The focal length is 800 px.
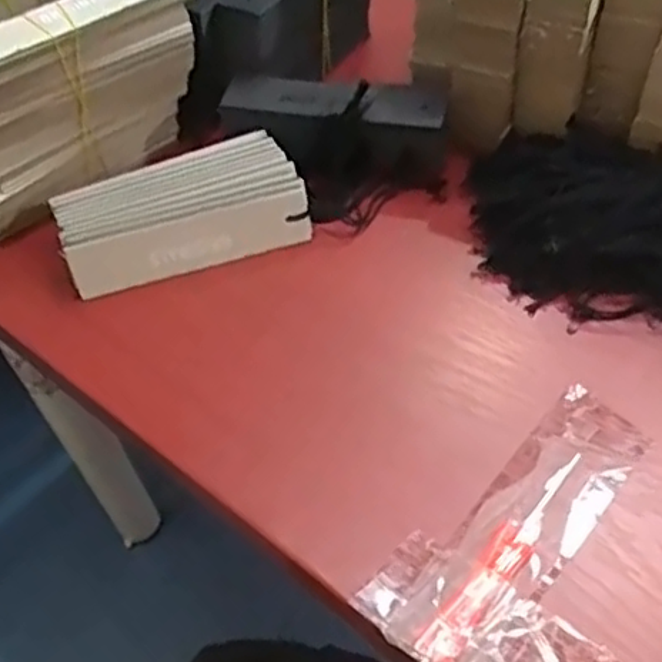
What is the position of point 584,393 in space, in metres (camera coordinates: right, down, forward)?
(0.115, 0.028, 0.367)

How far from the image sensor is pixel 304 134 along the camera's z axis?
0.47 meters

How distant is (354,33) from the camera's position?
559mm

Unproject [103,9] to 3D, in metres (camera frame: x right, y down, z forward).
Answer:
(-0.123, -0.174, 0.432)

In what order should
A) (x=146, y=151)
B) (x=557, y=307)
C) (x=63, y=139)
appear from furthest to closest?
1. (x=146, y=151)
2. (x=63, y=139)
3. (x=557, y=307)

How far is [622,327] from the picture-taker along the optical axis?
39.5 centimetres

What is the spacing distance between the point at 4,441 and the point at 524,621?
41.48 inches

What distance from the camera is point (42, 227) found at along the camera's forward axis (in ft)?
1.50

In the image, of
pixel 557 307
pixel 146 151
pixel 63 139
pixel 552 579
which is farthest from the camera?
pixel 146 151

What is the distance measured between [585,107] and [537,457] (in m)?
0.22

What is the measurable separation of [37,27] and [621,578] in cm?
37.8

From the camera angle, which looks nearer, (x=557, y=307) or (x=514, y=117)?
(x=557, y=307)

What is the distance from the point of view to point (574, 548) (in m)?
0.32

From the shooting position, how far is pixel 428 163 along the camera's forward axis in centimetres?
48.0

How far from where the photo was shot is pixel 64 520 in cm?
110.9

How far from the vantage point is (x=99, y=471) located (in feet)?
3.39

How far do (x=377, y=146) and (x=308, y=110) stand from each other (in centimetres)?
4.5

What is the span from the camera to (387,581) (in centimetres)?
31.3

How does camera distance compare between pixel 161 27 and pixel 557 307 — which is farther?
pixel 161 27

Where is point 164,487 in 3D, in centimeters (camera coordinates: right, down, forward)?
(-23.3, 21.9, 111.9)

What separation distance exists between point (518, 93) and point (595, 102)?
43 millimetres

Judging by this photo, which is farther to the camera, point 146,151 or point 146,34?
point 146,151

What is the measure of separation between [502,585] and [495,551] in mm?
14
